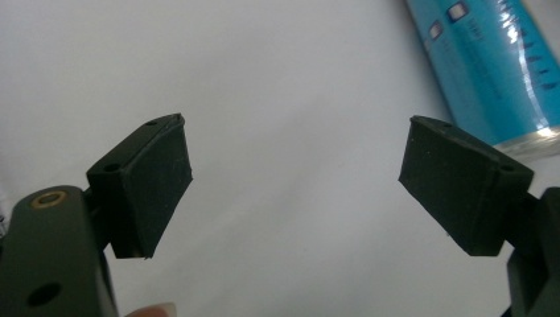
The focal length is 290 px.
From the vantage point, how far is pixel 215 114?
0.619ft

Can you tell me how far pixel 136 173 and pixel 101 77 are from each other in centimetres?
15.1

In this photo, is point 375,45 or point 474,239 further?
point 375,45

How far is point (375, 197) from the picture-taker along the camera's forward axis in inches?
7.23

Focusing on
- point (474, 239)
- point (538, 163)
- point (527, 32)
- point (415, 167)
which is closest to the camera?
point (474, 239)

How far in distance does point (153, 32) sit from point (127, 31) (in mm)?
18

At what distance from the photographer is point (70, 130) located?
0.172 meters

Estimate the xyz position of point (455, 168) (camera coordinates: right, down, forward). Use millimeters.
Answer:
(50, 3, 81)

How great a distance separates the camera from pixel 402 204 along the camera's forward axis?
184mm

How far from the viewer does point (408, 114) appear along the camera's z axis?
8.20 inches

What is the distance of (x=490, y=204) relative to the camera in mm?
71

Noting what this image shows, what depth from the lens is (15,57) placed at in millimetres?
183

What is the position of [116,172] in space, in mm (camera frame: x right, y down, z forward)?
(-39, 3, 67)

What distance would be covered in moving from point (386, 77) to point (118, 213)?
203 millimetres

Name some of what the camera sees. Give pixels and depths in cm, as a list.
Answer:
- roll (485, 62): 17.1 cm

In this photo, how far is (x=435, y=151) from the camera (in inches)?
3.48

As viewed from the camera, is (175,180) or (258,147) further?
(258,147)

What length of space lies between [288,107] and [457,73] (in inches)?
4.42
